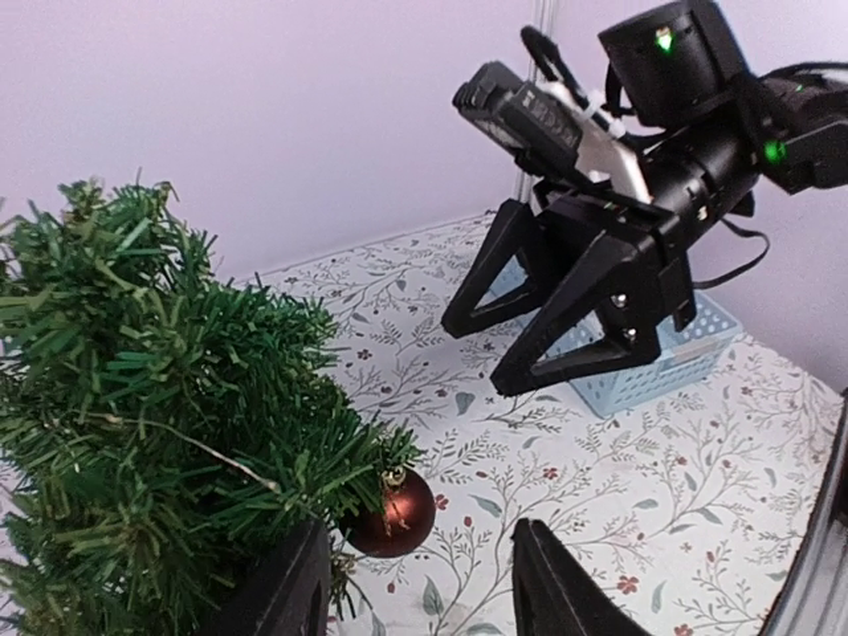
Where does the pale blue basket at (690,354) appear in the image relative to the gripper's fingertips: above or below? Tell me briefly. The pale blue basket at (690,354) appears above the gripper's fingertips in the image.
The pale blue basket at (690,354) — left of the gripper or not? no
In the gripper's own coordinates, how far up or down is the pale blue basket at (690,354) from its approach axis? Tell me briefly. Move 13.0 centimeters down.
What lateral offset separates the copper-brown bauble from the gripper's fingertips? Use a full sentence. Lining my fingers up with the copper-brown bauble takes a sideways move of 1.4 centimeters to the left.
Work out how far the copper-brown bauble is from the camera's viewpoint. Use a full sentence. The camera sees the copper-brown bauble at a depth of 19.0 centimeters.
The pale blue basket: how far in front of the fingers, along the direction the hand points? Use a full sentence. Along the gripper's pointing direction, the pale blue basket lies ahead of the fingertips by 29.3 centimeters.
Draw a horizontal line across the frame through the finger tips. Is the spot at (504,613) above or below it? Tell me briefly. The spot at (504,613) appears below the finger tips in the frame.
